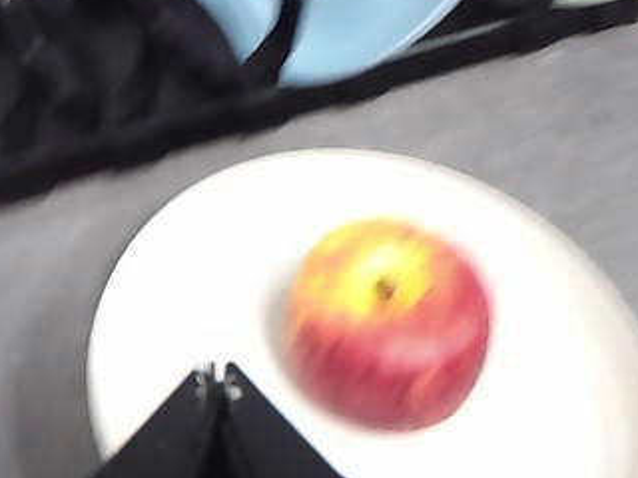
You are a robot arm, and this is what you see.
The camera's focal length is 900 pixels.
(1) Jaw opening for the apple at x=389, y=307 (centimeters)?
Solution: 6.8 centimeters
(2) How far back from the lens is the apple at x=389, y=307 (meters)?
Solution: Somewhere near 0.302 meters.
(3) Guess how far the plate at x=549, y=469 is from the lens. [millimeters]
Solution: Close to 316 millimeters.
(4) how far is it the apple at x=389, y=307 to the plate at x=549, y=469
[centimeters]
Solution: They're about 8.3 centimeters apart.
